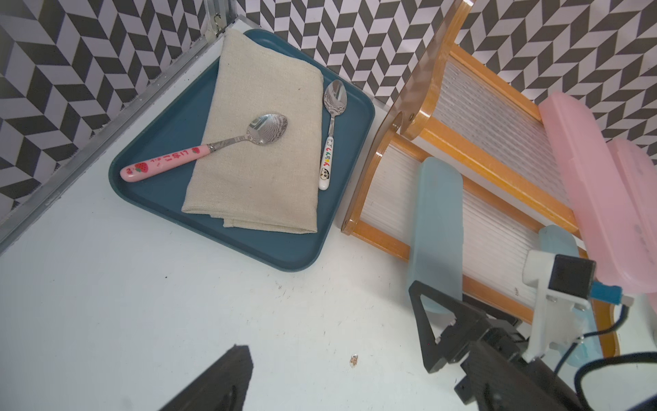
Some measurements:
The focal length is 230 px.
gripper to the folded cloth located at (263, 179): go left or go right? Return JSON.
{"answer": "left"}

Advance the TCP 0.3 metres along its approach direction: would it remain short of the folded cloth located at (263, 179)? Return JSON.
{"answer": false}

